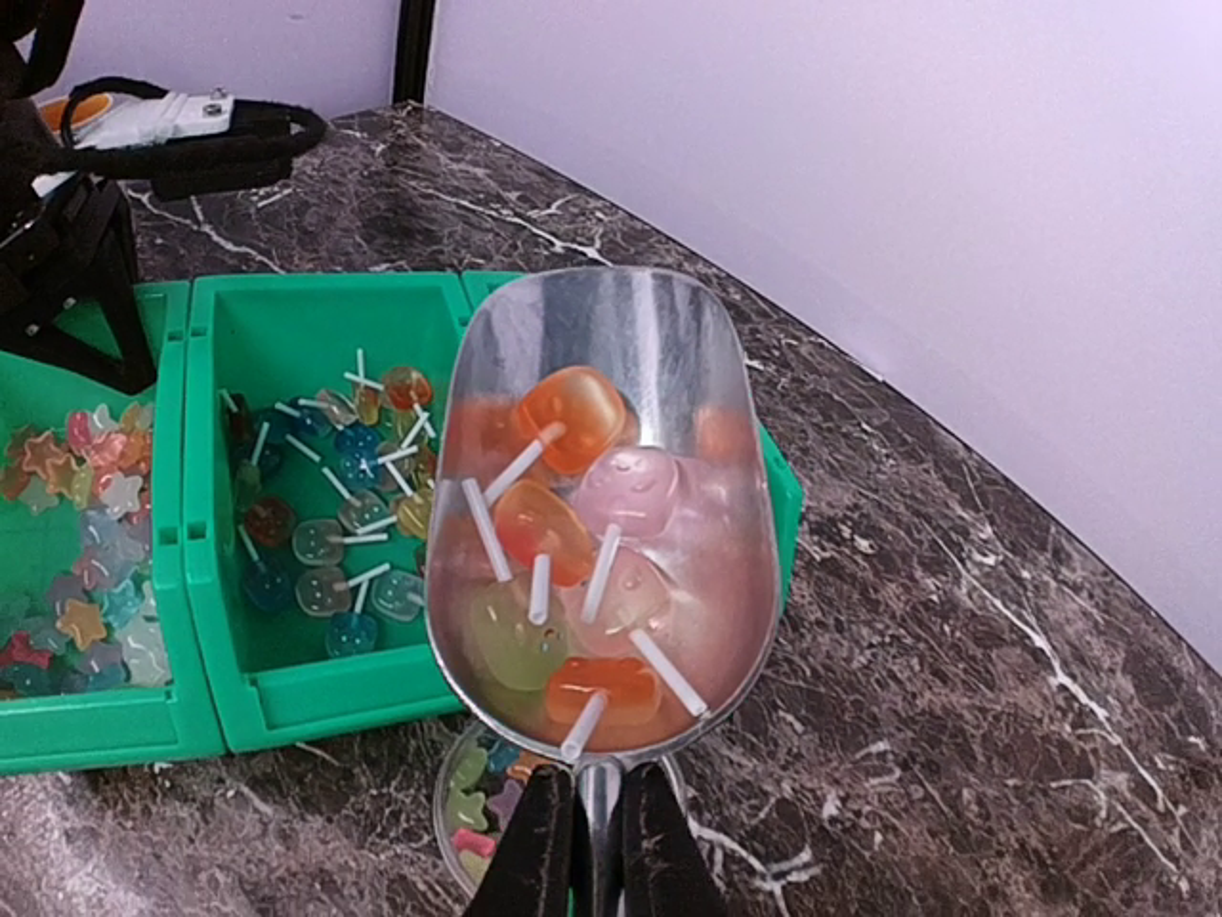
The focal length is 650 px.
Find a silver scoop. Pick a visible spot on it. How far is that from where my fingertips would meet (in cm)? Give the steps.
Where the fingertips would meet: pixel (595, 791), depth ≈ 9.4 cm
Silver scoop: pixel (652, 329), depth ≈ 13.5 cm
Forward = object depth - fingertip depth = 13.5 - 9.4 = 4.1 cm
Right of the fingertips ≈ 1.2 cm
Down from the fingertips ≈ -7.9 cm
Total distance = √(forward² + right² + down²) = √(4.1² + 1.2² + (-7.9)²) = 9.0 cm
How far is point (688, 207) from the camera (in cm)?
56.6
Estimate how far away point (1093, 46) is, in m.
0.282
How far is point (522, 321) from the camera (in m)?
0.132
